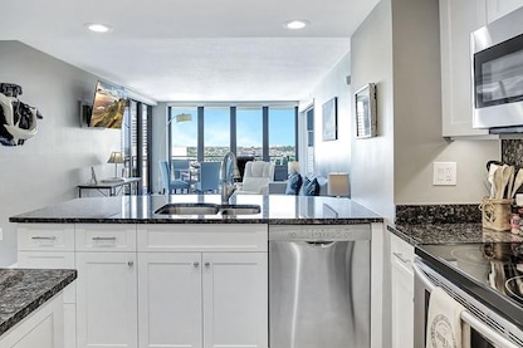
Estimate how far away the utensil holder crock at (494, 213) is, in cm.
195.6
